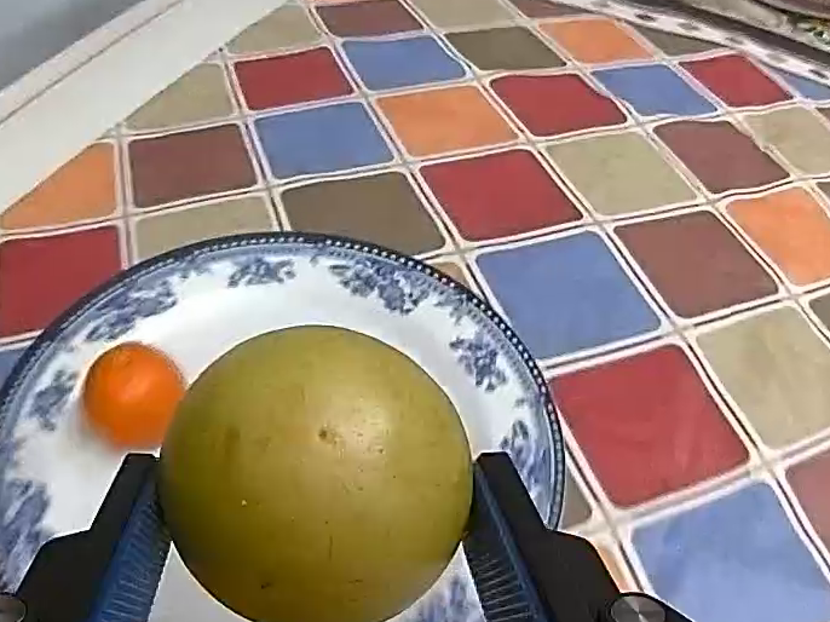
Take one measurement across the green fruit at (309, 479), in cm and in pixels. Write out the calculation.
Actual size ≈ 4.7 cm
Endpoints: (160, 479), (470, 479)
Size in pixels = 470 - 160 = 310 px
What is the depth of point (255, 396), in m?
0.10
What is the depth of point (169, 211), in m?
0.39
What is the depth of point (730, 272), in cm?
33.3
